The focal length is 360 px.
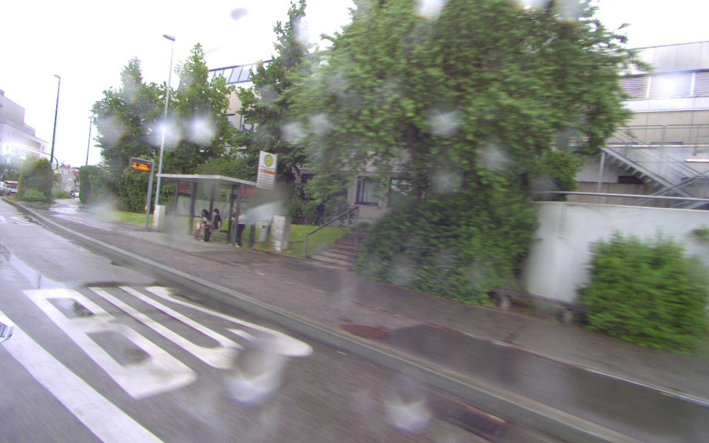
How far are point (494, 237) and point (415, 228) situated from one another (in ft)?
6.58

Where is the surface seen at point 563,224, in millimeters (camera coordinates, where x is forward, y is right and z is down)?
(8976, 5102, -174)

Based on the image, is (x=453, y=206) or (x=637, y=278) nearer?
(x=637, y=278)

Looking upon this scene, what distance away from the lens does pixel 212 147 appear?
88.3 feet

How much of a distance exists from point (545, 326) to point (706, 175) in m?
12.6

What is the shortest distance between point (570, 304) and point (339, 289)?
497 cm

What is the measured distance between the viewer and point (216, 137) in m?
27.0

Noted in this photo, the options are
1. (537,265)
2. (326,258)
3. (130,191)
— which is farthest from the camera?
(130,191)

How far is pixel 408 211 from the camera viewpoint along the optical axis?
9.98 m

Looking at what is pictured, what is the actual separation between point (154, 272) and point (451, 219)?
6.99 meters

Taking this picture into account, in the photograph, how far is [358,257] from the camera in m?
11.5

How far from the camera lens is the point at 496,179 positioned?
8.14m

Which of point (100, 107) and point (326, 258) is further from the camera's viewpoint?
point (100, 107)

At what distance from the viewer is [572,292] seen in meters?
8.81

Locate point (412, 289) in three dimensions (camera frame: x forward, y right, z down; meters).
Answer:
(9.39, 1.45, 1.45)

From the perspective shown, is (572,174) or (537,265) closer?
(537,265)

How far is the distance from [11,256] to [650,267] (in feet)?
41.7

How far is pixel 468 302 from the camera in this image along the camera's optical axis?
8.77m

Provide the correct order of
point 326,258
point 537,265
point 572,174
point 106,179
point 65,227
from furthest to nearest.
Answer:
point 106,179 > point 572,174 > point 65,227 > point 326,258 > point 537,265

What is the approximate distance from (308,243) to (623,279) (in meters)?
9.52

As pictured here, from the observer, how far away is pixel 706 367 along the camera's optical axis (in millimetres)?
5848

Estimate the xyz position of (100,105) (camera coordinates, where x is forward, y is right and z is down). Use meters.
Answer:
(30.28, -21.22, -10.07)

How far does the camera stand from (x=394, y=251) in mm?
9981
